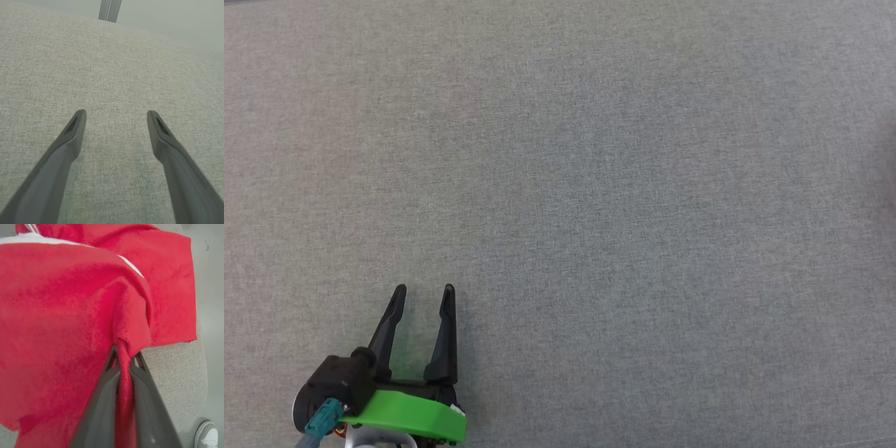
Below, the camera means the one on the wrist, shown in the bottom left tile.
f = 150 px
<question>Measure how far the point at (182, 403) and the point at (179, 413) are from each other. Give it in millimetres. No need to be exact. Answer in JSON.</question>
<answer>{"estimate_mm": 14}</answer>
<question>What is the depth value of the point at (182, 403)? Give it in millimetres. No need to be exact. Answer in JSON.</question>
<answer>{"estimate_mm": 210}</answer>
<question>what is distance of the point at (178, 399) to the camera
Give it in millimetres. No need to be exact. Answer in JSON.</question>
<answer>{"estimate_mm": 209}</answer>
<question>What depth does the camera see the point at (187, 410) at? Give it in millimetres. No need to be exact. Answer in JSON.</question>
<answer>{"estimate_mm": 212}</answer>
